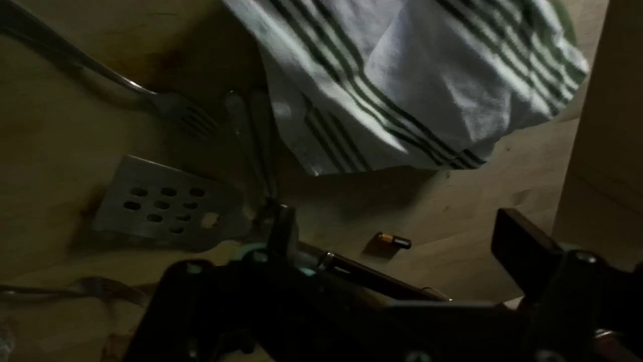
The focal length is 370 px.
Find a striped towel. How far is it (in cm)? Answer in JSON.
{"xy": [409, 78], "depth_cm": 33.7}
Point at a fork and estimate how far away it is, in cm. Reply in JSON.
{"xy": [23, 25], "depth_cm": 27.4}
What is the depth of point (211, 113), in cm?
34.7
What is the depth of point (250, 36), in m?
0.321
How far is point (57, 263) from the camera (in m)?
0.386
